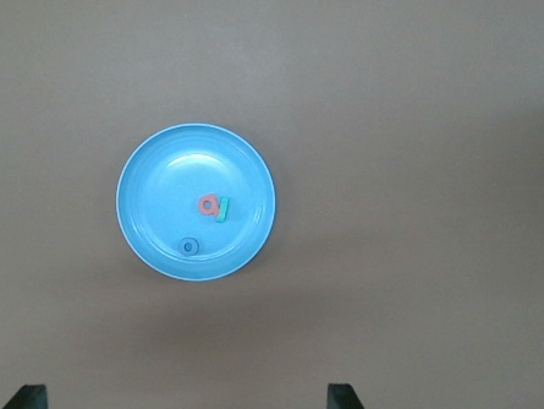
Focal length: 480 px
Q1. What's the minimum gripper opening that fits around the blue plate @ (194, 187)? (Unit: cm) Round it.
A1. 20 cm

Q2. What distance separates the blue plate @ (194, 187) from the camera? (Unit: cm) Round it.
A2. 61 cm

